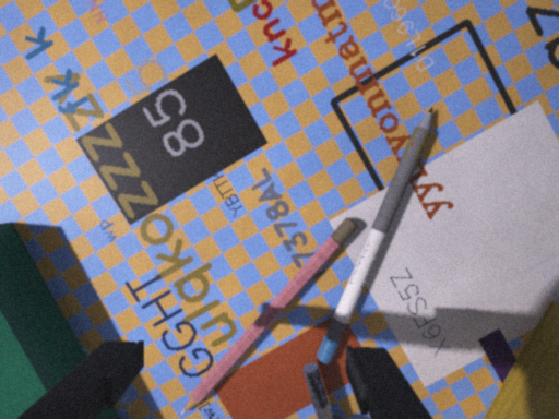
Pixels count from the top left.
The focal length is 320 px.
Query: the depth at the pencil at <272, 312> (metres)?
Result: 0.158 m
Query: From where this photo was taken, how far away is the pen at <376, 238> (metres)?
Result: 0.154 m
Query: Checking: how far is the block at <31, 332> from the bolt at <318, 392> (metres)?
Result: 0.137 m
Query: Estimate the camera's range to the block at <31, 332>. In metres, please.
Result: 0.144 m
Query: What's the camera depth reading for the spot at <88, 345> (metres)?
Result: 0.166 m
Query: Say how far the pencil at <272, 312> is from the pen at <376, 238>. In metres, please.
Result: 0.063 m
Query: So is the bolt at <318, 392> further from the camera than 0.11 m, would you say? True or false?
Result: true
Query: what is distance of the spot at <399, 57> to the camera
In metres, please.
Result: 0.154 m
